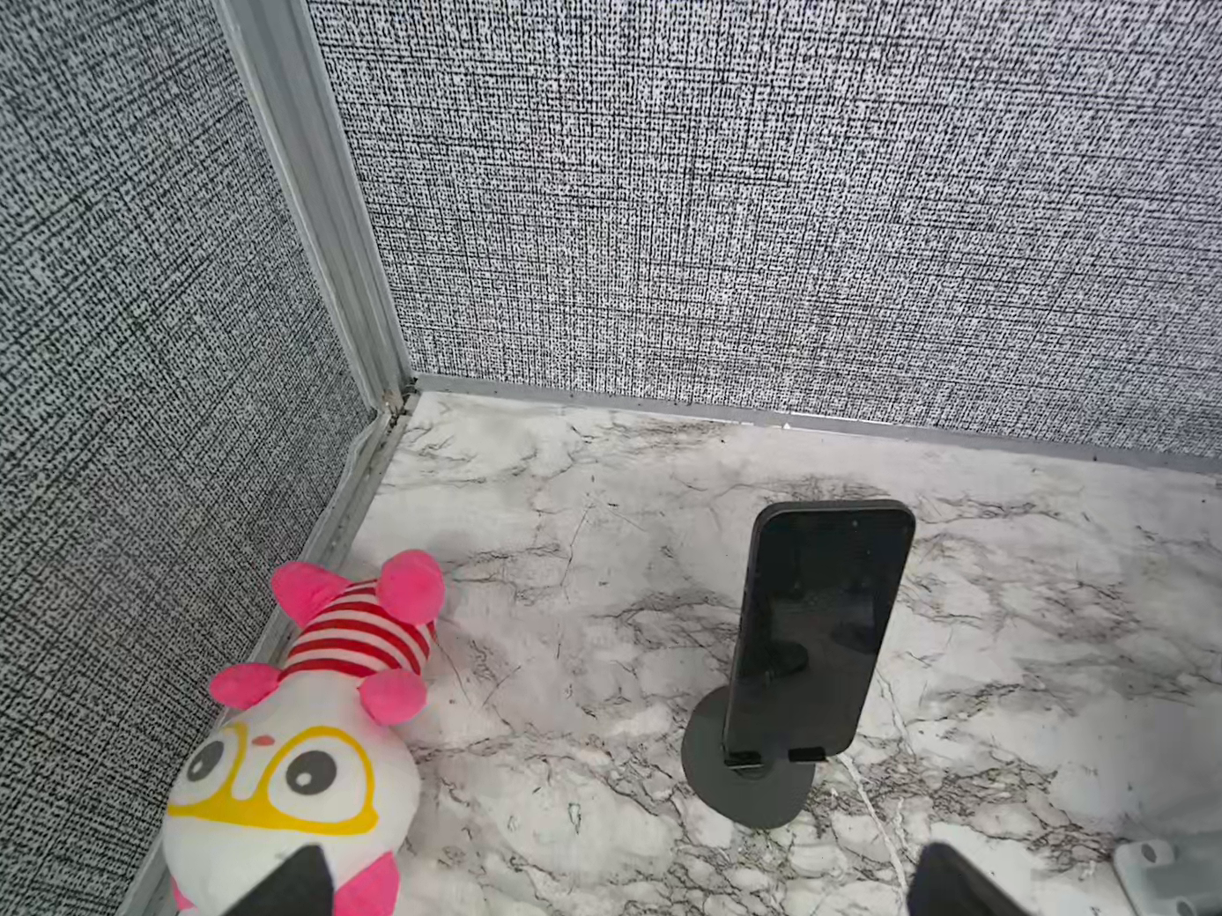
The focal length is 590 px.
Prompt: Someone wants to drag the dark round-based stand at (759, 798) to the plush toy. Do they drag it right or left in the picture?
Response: left

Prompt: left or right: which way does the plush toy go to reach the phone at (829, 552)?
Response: right

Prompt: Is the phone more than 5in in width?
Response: nope

